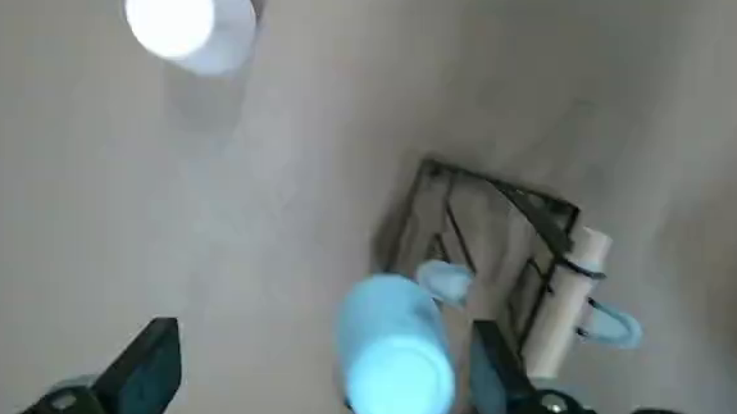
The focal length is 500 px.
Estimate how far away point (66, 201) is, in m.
0.416
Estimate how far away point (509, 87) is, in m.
0.393
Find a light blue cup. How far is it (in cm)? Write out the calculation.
Position in the image: (394, 356)
Edges: (341, 367), (445, 344)
Apparent size = √((445 − 341)² + (367 − 344)²) = 107 px
Physical size ≈ 4.2 cm
Depth = focal length × physical size ÷ apparent size = 500 × 4.2 ÷ 107 = 19.6 cm
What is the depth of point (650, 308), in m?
0.420
